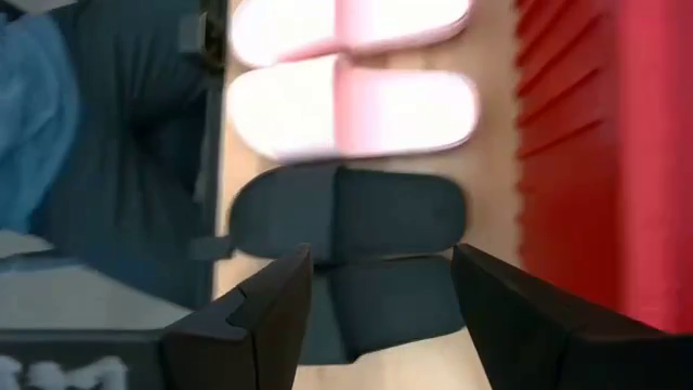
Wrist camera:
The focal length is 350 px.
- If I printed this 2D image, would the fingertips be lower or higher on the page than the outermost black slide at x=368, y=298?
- Higher
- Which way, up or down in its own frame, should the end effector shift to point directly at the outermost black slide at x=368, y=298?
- Down
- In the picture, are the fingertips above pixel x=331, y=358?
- Yes
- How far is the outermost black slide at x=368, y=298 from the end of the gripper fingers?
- Roughly 22.1 centimeters
